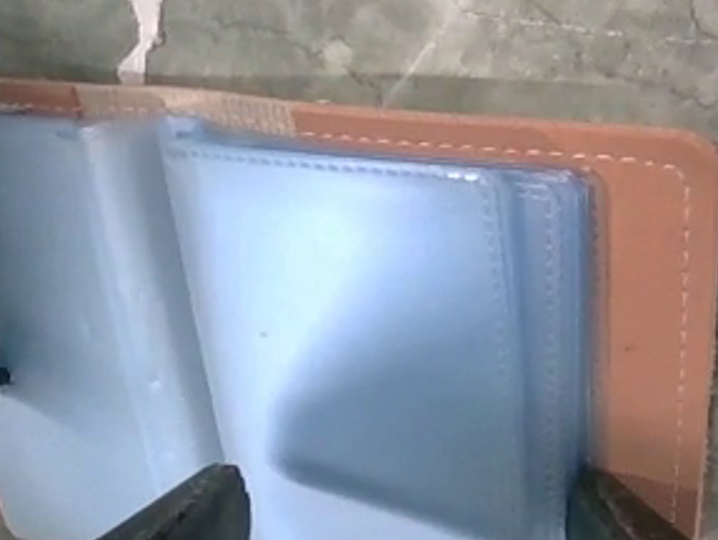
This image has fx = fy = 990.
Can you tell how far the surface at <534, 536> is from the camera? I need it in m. 0.144 m.
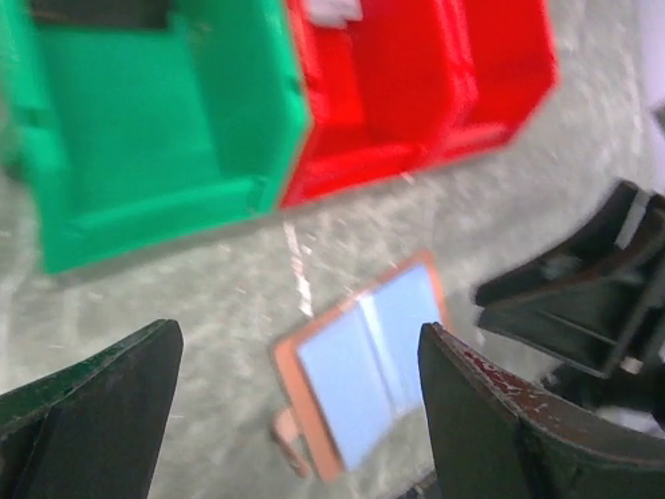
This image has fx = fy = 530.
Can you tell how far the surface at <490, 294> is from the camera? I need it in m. 0.357 m.
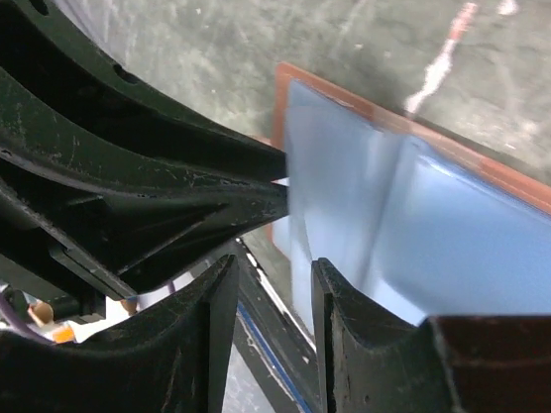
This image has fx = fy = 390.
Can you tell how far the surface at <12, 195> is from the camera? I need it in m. 0.100 m.
